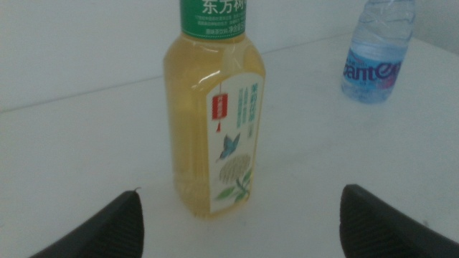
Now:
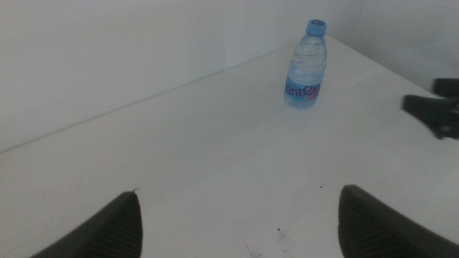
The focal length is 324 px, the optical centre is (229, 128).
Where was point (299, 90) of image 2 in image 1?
[369, 70]
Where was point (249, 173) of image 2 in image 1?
[294, 188]
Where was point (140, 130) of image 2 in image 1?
[127, 117]
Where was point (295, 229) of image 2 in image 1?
out of view
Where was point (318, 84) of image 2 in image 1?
[398, 63]
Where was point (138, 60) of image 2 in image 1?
[135, 20]
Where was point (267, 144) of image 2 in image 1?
[321, 146]
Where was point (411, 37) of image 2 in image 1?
out of view
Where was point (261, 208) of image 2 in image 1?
[321, 249]
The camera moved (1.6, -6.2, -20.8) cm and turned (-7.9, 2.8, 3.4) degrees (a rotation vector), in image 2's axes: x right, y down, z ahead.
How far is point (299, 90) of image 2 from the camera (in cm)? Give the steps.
Match in image 1: (369, 70)
Lens distortion: small
Corrected for the turn = (369, 70) rotated by (7.9, -2.8, -3.4) degrees = (350, 16)
Parallax in y = 16 − 90 = -74 px
Pixels from centre = 16 − 128 = -112 px
Depth = (focal length × move down − pixels from centre × move ahead) ÷ parallax = (324 × (-6.2) − (-112) × (-20.8)) ÷ (-74) = (-2008.8 − 2329.6) ÷ (-74) = -4338.4 ÷ (-74) = 58.6 cm
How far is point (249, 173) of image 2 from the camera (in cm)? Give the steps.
Match in image 1: (294, 188)
Lens distortion: small
Corrected for the turn = (294, 188) rotated by (7.9, -2.8, -3.4) degrees = (279, 139)
Parallax in y = 139 − 173 = -34 px
Pixels from centre = 139 − 128 = 11 px
Depth = (focal length × move down − pixels from centre × move ahead) ÷ parallax = (324 × (-6.2) − 11 × (-20.8)) ÷ (-34) = (-2008.8 − (-228.8)) ÷ (-34) = -1780 ÷ (-34) = 52.4 cm
